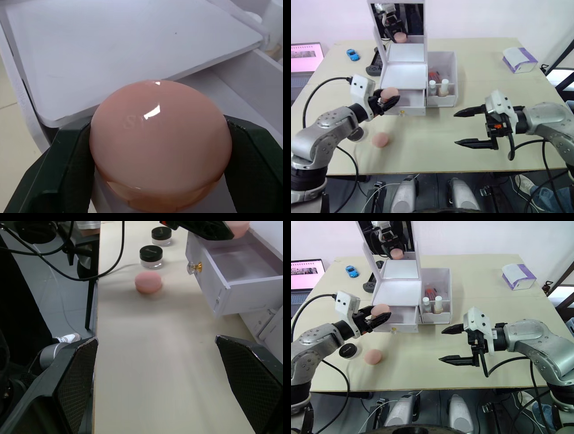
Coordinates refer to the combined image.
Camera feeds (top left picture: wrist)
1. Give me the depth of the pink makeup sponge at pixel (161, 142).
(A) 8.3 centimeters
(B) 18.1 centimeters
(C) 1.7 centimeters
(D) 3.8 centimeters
A
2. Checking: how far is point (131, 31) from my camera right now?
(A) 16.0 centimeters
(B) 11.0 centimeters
A
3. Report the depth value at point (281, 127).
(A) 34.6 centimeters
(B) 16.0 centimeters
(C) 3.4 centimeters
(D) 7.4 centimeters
B
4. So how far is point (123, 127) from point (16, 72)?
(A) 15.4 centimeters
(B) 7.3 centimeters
B
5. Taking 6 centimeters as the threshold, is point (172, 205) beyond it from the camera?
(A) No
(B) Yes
B
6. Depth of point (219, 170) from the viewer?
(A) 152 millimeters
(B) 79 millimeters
B
